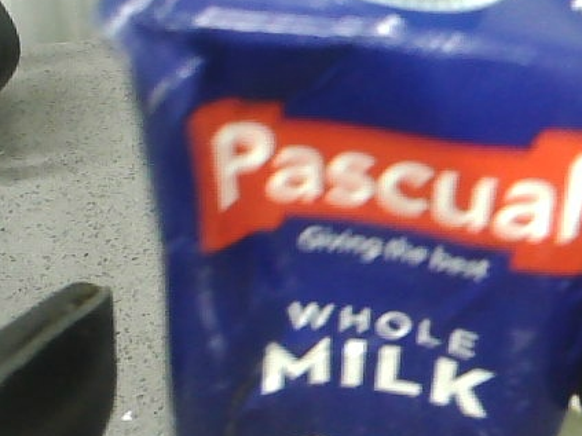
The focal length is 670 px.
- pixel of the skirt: Not in this picture
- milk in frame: Yes
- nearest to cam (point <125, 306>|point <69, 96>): point <125, 306>
